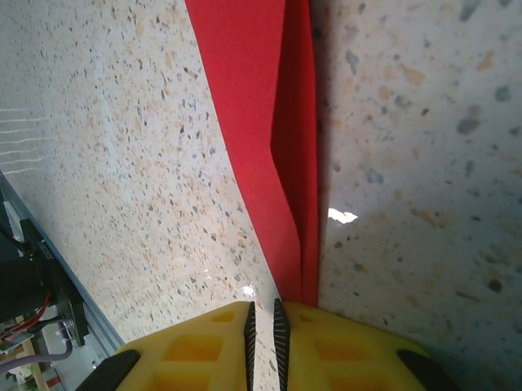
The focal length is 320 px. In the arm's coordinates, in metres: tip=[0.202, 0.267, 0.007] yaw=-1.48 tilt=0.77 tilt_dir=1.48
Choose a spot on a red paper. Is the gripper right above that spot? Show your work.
Red paper: at (254, 42)
Going straight down, the gripper lands at: (278, 309)
Offset right in the picture ≈ -0.003 m
Offset up in the picture ≈ 0.074 m
Picture right, in the arm's axes = (cos(yaw), sin(yaw)) = (cos(-1.48), sin(-1.48)) = (0.091, -0.996)
Picture up, in the arm's axes = (-sin(yaw), cos(yaw)) = (0.996, 0.091)
Move = offset right × picture right + offset up × picture up = -0.003 × (0.091, -0.996) + 0.074 × (0.996, 0.091) = (0.073, 0.010) m
New position = tip + move = (0.202, 0.267) + (0.073, 0.010) = (0.275, 0.277) m
Length of the move = √(0.073² + 0.010²) = 0.074 m
Lined up (within 0.02 m)? 0.074 ≥ 0.02, so no
